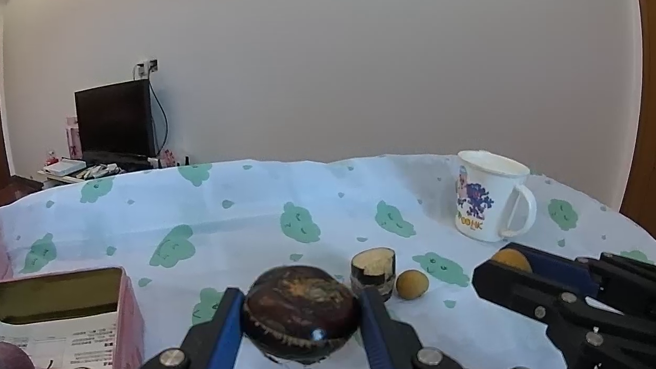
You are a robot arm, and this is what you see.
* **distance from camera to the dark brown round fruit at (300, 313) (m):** 0.103
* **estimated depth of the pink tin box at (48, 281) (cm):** 19.5
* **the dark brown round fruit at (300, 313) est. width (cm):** 4.1
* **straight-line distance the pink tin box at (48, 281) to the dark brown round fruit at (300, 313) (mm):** 224
